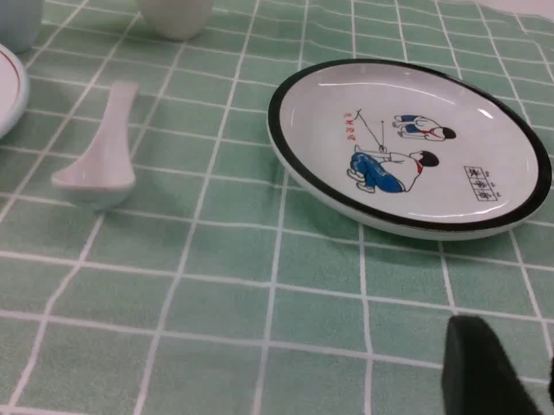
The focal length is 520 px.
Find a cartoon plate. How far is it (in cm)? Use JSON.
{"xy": [409, 147], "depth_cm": 37.0}
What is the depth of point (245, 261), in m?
0.279
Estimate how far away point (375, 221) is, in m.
0.292
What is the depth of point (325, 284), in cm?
27.8
